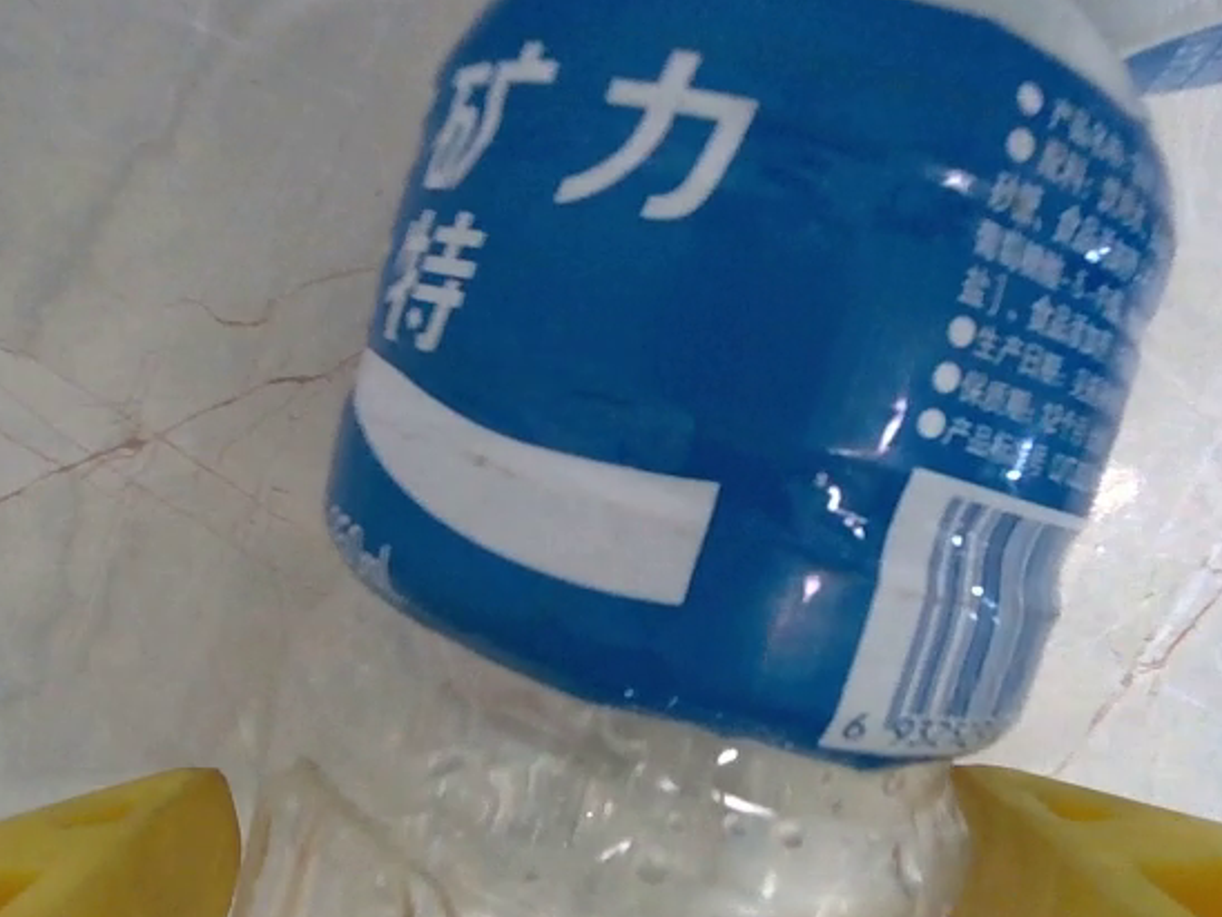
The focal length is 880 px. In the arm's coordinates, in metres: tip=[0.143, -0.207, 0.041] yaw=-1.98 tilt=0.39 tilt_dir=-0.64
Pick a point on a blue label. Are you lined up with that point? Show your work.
Blue label: at (745, 371)
Spot straight below the gripper: (583, 816)
Gap right in the picture ≈ 0.007 m
Gap up in the picture ≈ 0.044 m
Picture right, in the arm's axes = (cos(yaw), sin(yaw)) = (cos(-1.98), sin(-1.98)) = (-0.398, -0.917)
Picture up, in the arm's axes = (-sin(yaw), cos(yaw)) = (0.917, -0.398)
Move = gap right * picture right + gap up * picture up = 0.007 * (-0.398, -0.917) + 0.044 * (0.917, -0.398) = (0.038, -0.024) m
Goal = tip + move = (0.143, -0.207) + (0.038, -0.024) = (0.181, -0.231) m
Distance to move = sqrt(0.038^2 + (-0.024)^2) = 0.045 m
Lined up (within 0.02 m)? 0.045 >= 0.02, so no
